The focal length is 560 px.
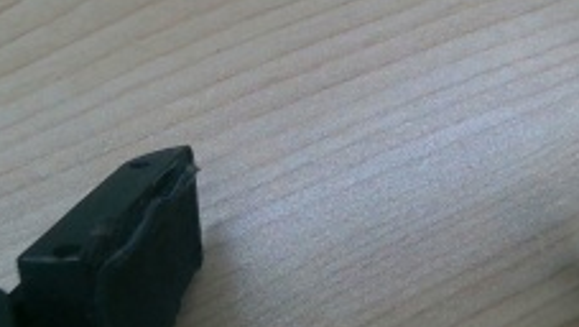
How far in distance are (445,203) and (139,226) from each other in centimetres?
6.7

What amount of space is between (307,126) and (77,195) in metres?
0.05

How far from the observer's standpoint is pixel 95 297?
0.214 feet

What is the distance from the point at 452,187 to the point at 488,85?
0.094 ft

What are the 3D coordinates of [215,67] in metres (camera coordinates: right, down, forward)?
(-0.017, -0.023, 0.133)

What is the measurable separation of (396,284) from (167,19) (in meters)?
0.09

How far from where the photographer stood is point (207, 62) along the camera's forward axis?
134 mm

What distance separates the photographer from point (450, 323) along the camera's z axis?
0.347ft

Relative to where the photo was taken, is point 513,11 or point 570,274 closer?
point 570,274

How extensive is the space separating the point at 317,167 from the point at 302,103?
1.6cm

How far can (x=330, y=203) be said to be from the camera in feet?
0.39

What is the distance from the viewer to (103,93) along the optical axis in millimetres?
131

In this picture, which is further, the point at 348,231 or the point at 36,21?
the point at 36,21

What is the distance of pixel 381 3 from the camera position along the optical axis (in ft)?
0.46

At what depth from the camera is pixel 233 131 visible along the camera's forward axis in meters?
0.13

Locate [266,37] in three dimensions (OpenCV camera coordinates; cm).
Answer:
(-0.5, -3.1, 13.7)

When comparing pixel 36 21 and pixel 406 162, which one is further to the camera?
pixel 36 21

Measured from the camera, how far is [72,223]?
0.236 feet

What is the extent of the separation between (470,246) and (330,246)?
29 mm

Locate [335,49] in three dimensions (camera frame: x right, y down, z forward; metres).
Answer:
(0.011, -0.028, 0.134)

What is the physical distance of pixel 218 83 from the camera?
131 millimetres
